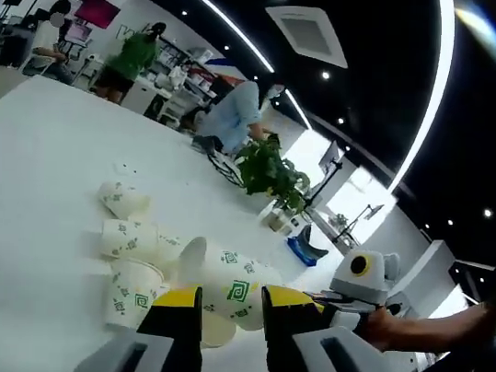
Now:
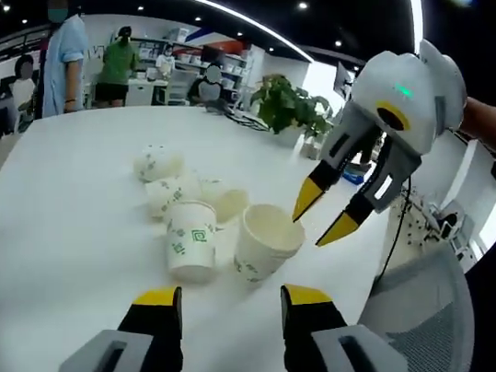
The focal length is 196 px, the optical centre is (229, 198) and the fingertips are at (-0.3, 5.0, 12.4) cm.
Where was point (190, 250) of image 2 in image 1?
[130, 313]
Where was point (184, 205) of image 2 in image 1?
[135, 265]
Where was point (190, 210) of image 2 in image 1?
[139, 272]
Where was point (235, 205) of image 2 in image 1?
[184, 271]
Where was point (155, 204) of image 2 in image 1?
[108, 244]
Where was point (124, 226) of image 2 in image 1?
[70, 254]
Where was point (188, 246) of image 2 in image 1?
[129, 308]
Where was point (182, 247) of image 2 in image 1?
[123, 307]
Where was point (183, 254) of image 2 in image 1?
[122, 314]
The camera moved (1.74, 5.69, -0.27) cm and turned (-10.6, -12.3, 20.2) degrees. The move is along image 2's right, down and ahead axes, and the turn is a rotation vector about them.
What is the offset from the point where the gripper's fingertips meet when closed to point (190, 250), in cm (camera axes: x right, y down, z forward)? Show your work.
In image 1: (130, 313)
Lens distortion: too large to triangulate
Depth: about 20.3 cm
Right of the camera: about -4.2 cm
Down from the camera: about 5.7 cm
From the fingertips = (right, down, depth) - fingertips = (-4.2, 5.7, 20.3) - (-0.3, 5.0, 12.4) = (-3.9, 0.7, 7.9) cm
Would closing now pinch that exact spot? no
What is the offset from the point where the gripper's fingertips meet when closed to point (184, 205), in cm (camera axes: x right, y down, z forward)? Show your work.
In image 1: (135, 265)
Lens distortion: too large to triangulate
Depth: about 24.1 cm
Right of the camera = (x - centre x) * depth / focal length = (184 - 229) * 24.1 / 196 = -5.5 cm
Down from the camera = (y - centre y) * depth / focal length = (205 - 198) * 24.1 / 196 = 0.9 cm
From the fingertips = (right, down, depth) - fingertips = (-5.5, 0.9, 24.1) - (-0.3, 5.0, 12.4) = (-5.2, -4.1, 11.7) cm
Would closing now pinch that exact spot? no
